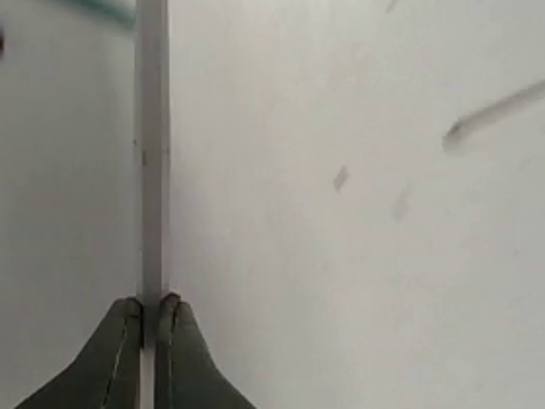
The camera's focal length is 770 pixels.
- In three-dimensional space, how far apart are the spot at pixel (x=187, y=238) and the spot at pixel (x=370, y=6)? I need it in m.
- Approximately 0.081 m
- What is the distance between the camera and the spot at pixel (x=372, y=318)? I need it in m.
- Approximately 0.242 m
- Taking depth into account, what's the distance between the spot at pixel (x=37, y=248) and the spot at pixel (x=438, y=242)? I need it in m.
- Approximately 0.119 m
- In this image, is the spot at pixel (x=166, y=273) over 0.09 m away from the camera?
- Yes
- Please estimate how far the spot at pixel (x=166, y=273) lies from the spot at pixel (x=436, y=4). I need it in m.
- Approximately 0.106 m
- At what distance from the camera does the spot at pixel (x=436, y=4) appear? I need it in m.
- Approximately 0.208 m
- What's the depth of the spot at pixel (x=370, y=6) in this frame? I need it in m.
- Approximately 0.205 m
